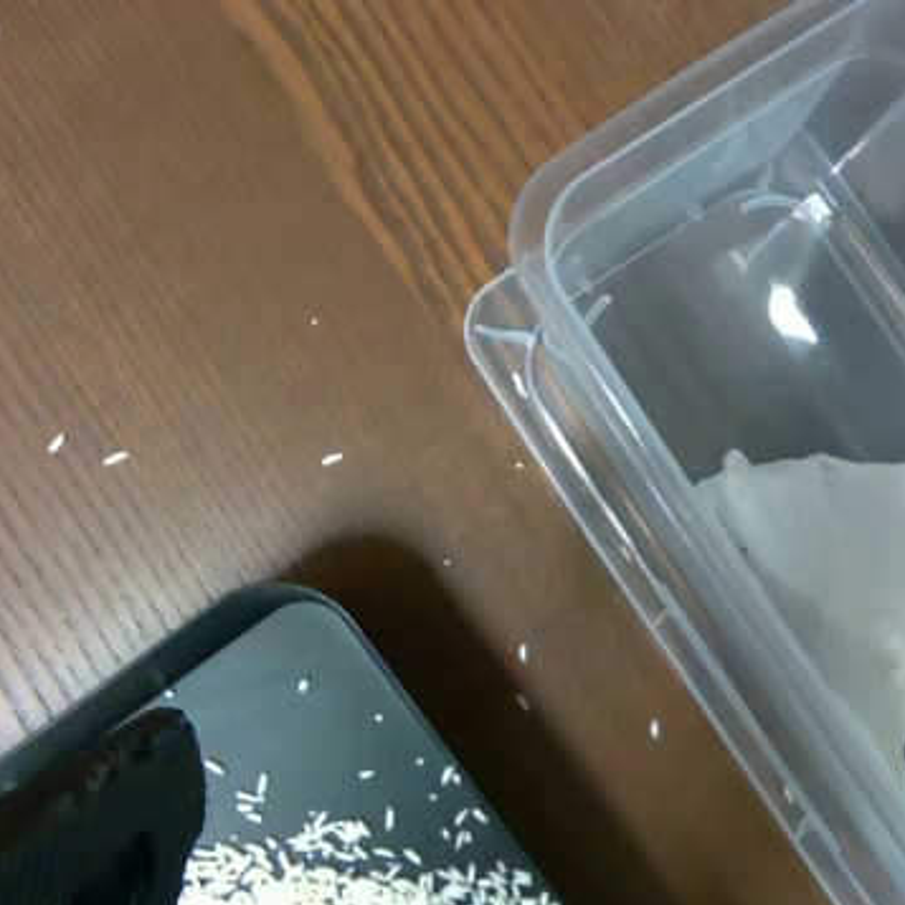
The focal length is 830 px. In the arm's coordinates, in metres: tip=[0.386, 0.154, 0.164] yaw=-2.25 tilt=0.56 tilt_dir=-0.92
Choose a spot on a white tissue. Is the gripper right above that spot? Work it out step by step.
White tissue: pixel (896, 556)
Where the gripper would land: (468, 607)
Offset right in the picture ≈ 0.129 m
Offset up in the picture ≈ 0.017 m
Picture right, in the arm's axes = (cos(yaw), sin(yaw)) = (cos(-2.25), sin(-2.25)) = (-0.628, -0.778)
Picture up, in the arm's axes = (-sin(yaw), cos(yaw)) = (0.778, -0.628)
Move = offset right × picture right + offset up × picture up = 0.129 × (-0.628, -0.778) + 0.017 × (0.778, -0.628) = (-0.068, -0.111) m
Goal = tip + move = (0.386, 0.154) + (-0.068, -0.111) = (0.318, 0.043) m
Length of the move = √((-0.068)² + (-0.111)²) = 0.130 m
Lined up (within 0.02 m)? 0.130 ≥ 0.02, so no
